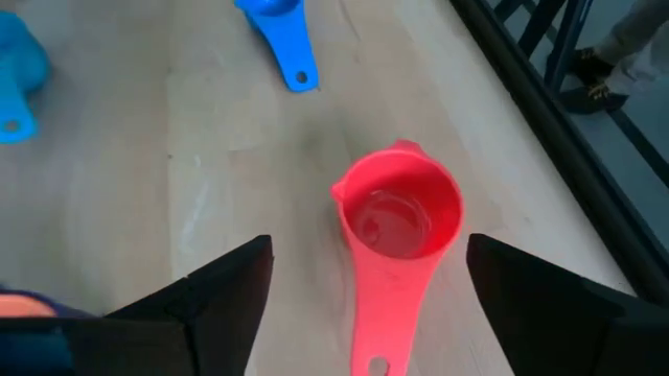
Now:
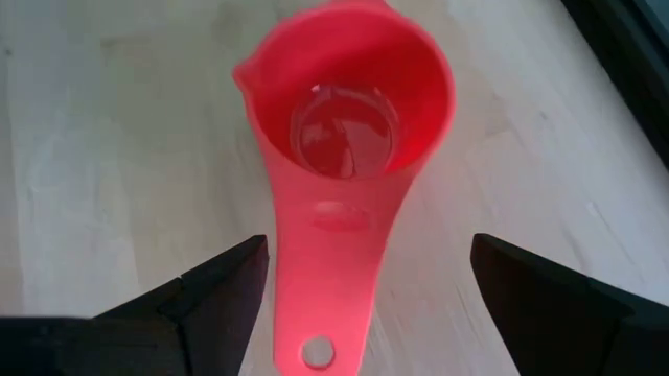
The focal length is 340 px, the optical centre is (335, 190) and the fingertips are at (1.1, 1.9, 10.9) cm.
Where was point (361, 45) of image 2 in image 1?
[405, 171]
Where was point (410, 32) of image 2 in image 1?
[436, 168]
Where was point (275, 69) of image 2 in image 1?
[353, 185]
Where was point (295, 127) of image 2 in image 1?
[357, 217]
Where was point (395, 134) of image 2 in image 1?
[424, 228]
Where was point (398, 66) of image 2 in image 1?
[428, 185]
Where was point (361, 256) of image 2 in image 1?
[406, 306]
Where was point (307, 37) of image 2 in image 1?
[374, 166]
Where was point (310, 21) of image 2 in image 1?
[377, 159]
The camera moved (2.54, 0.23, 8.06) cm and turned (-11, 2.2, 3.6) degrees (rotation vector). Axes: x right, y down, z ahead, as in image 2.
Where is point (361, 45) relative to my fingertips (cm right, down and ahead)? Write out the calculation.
In image 1: (405, 171)
Lens distortion: small
Without the rotation = (405, 171) rotated by (11, -2.2, -3.6) degrees = (390, 100)
Disparity in y = 100 - 45 = 55 px
Pixels from centre = 100 - 190 = -90 px
Depth = (focal length * move down - pixels from centre * move ahead) / disparity = (340 * 0.23 - (-90) * 8.06) / 55 = (78.2 - (-725.4)) / 55 = 803.6 / 55 = 14.6 cm
Right of the camera = (x - centre x) * depth / focal length = (361 - 335) * 14.6 / 340 = 1.1 cm
Down from the camera = (y - centre y) * depth / focal length = (45 - 190) * 14.6 / 340 = -6.2 cm
Offset = (right, down, depth) - fingertips = (1.1, -6.2, 14.6) - (1.1, 1.9, 10.9) = (0.0, -8.1, 3.7) cm
Between the fingers? no
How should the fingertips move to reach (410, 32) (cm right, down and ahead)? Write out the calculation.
In image 1: (436, 168)
Lens distortion: small
Without the rotation = (436, 168) rotated by (11, -2.2, -3.6) degrees = (421, 95)
Disparity in y = 95 - 32 = 63 px
Pixels from centre = 95 - 190 = -95 px
Depth = (focal length * move down - pixels from centre * move ahead) / disparity = (340 * 0.23 - (-95) * 8.06) / 63 = (78.2 - (-765.7)) / 63 = 843.9 / 63 = 13.4 cm
Right of the camera = (x - centre x) * depth / focal length = (410 - 335) * 13.4 / 340 = 3.0 cm
Down from the camera = (y - centre y) * depth / focal length = (32 - 190) * 13.4 / 340 = -6.2 cm
Offset = (right, down, depth) - fingertips = (3.0, -6.2, 13.4) - (1.1, 1.9, 10.9) = (1.9, -8.1, 2.5) cm
Between the fingers? no
